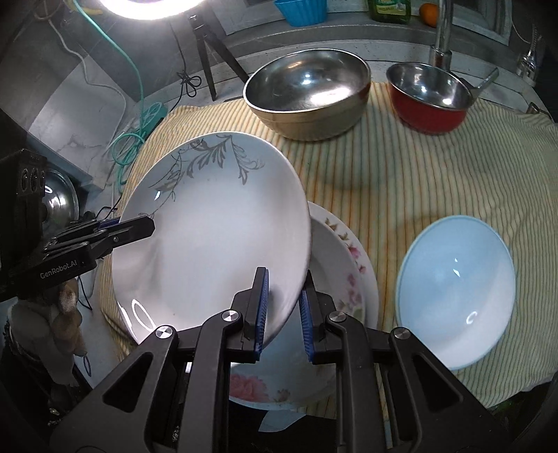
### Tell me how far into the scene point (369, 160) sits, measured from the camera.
0.213 m

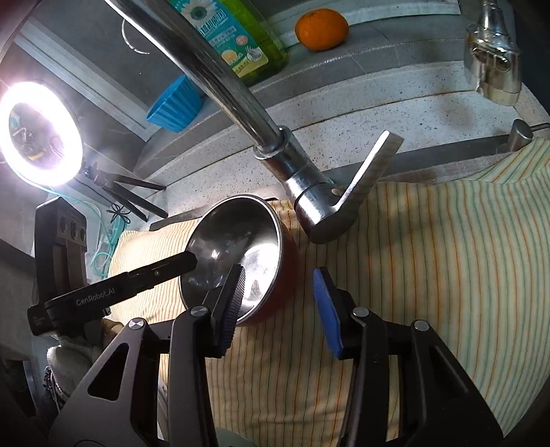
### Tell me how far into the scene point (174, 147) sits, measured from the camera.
0.368 m

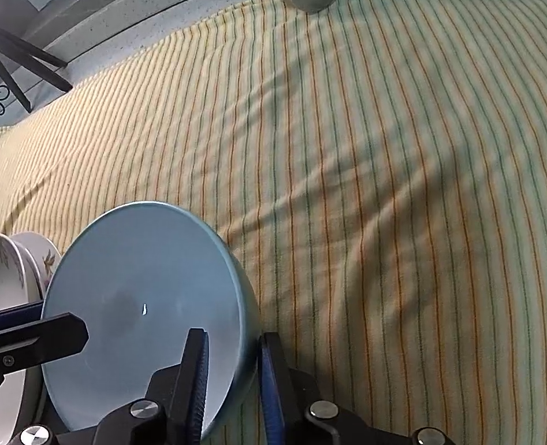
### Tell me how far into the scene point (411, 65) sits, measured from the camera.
0.203 m

